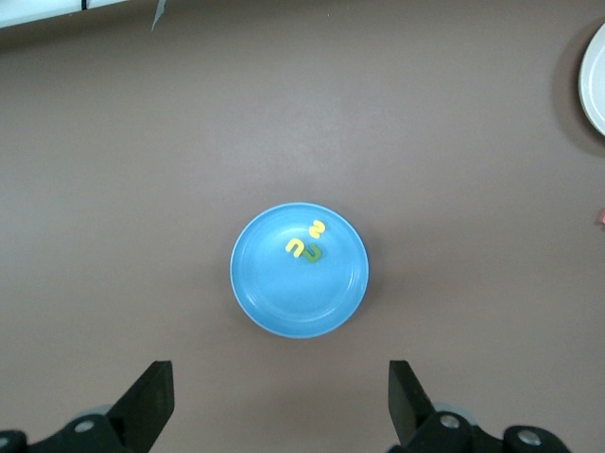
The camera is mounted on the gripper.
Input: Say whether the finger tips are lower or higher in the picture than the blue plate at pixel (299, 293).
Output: Lower.
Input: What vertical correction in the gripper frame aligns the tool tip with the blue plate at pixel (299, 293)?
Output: Down by 63 mm.
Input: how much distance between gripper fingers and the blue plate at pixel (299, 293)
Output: 381 mm.
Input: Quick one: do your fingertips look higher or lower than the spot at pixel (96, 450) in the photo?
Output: Higher.
